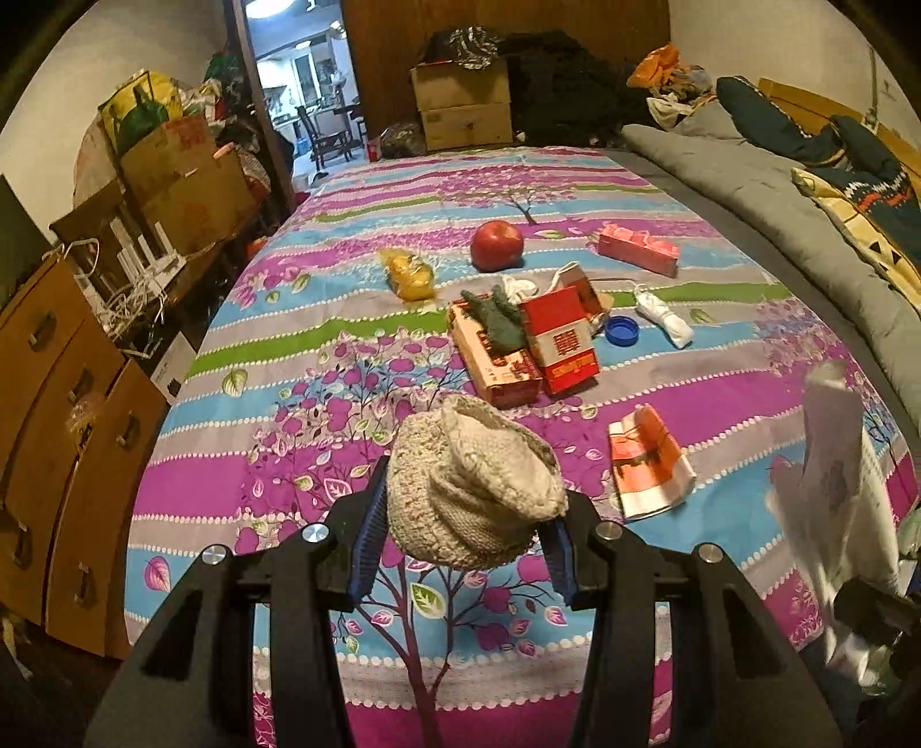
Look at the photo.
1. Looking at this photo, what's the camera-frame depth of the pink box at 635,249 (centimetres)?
47.8
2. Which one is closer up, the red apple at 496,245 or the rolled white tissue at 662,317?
rolled white tissue
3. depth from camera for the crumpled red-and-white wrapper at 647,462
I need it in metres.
0.251
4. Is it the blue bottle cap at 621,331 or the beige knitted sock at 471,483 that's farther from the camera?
blue bottle cap
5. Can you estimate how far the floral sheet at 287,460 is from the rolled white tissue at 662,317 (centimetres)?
43.6
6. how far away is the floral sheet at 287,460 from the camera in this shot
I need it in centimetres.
29.8
